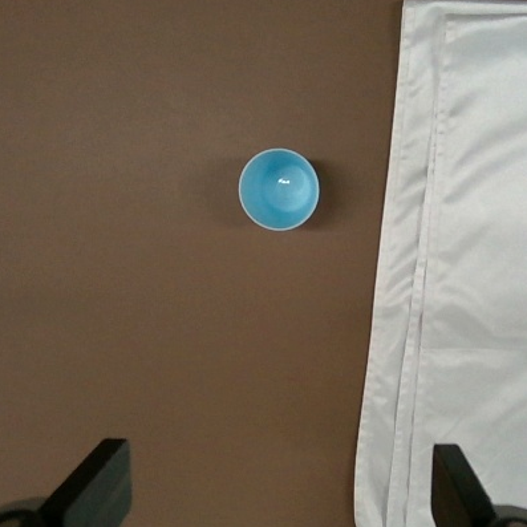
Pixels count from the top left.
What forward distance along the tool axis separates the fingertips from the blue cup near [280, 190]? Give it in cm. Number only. 41.2
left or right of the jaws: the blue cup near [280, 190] left
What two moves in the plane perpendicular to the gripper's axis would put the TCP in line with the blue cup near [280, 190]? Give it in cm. left: 2.8 / up: 11.7
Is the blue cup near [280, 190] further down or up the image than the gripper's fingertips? up
